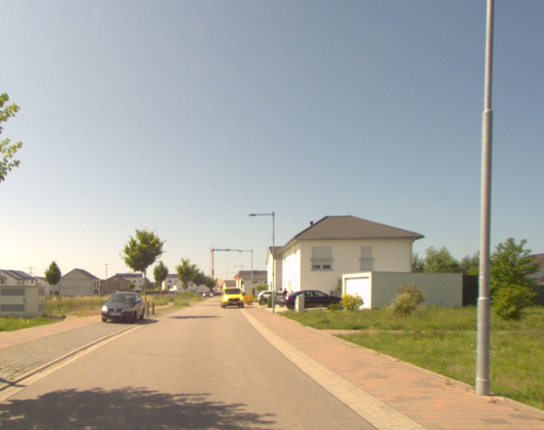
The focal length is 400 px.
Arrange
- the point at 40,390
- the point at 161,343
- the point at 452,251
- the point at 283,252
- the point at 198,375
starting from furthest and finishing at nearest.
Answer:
the point at 452,251
the point at 283,252
the point at 161,343
the point at 198,375
the point at 40,390

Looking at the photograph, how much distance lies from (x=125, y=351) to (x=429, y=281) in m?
25.1

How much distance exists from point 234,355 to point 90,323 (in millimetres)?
10880

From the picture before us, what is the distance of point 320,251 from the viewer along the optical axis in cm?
3639

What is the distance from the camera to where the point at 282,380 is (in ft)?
23.8

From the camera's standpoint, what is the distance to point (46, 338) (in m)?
11.9

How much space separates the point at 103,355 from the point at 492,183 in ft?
28.7

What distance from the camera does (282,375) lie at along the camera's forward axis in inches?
300

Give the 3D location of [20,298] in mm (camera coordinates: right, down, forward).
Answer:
(-12399, 3835, 17524)

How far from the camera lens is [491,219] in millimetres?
6294

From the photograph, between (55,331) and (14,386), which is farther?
(55,331)

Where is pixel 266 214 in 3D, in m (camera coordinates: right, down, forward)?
(-0.53, 0.01, 27.29)

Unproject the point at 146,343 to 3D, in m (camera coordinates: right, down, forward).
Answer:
(-3.93, 4.00, 11.98)

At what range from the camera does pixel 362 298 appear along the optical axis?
25.2 m

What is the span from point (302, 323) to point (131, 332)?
7422 millimetres

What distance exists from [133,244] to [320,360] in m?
17.1

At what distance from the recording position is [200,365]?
839 cm

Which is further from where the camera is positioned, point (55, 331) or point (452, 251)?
point (452, 251)

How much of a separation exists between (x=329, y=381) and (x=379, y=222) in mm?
33957

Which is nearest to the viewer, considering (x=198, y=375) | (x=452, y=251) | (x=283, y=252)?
(x=198, y=375)

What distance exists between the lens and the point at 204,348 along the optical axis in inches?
429

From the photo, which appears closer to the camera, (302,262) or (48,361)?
(48,361)

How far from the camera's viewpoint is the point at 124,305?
1814cm
